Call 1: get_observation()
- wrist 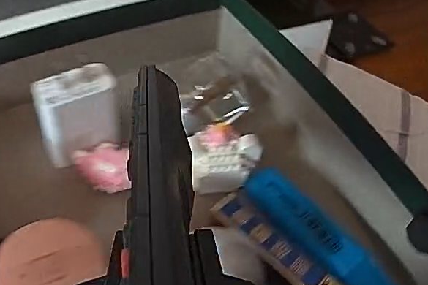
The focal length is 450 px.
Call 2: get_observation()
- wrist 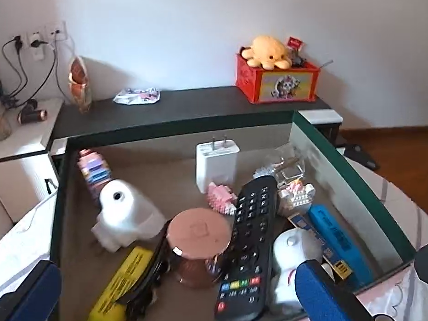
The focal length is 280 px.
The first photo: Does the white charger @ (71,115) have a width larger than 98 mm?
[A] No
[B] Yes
A
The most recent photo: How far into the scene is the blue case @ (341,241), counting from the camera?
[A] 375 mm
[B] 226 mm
B
